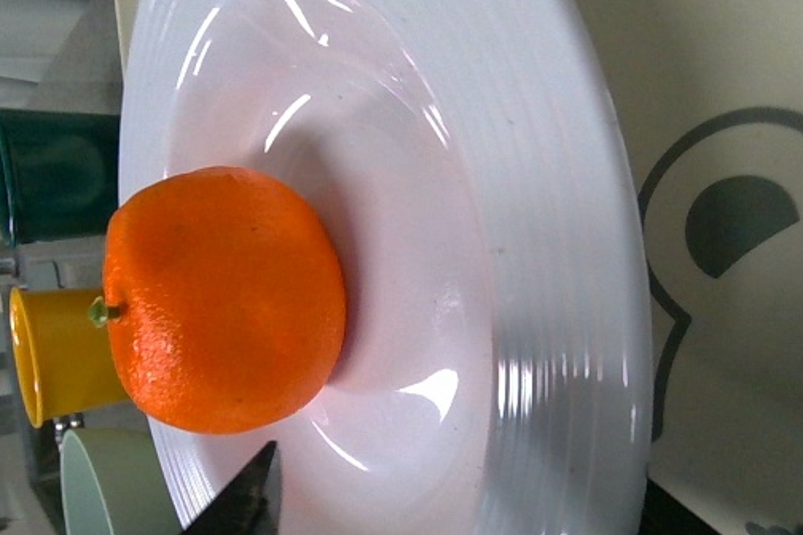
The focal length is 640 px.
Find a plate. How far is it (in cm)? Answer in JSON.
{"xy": [512, 470], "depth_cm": 9.7}
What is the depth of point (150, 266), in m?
0.151
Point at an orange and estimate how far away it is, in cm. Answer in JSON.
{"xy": [225, 295], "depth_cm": 15.3}
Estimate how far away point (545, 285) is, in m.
0.087
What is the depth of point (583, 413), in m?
0.085
